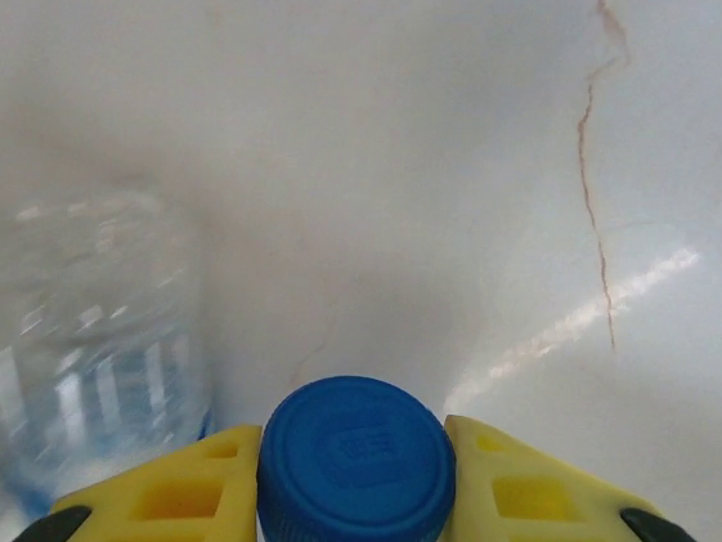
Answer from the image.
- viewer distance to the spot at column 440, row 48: 118 mm
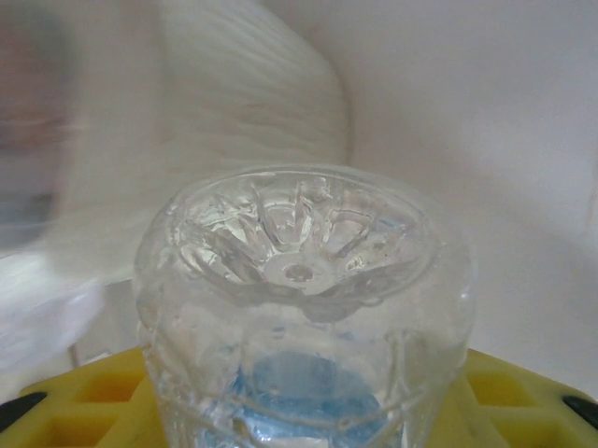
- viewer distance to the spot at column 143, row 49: 154 mm
